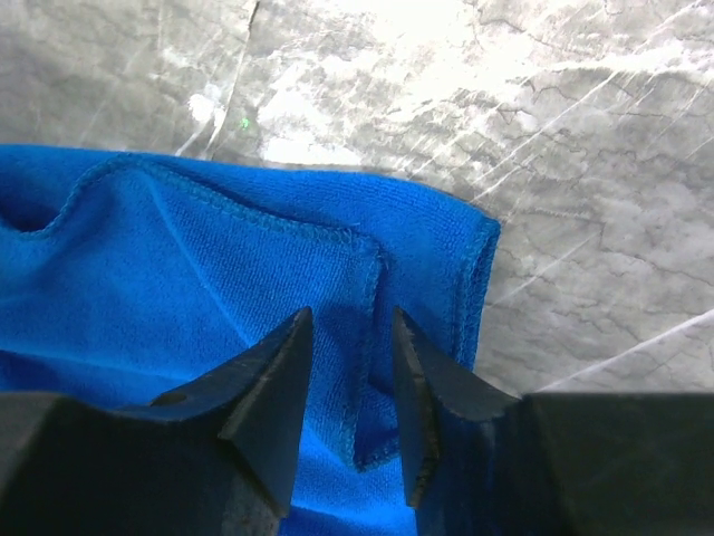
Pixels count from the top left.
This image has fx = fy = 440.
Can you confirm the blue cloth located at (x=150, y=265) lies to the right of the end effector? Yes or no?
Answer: No
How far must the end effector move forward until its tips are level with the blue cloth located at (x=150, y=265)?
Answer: 2.9 centimetres
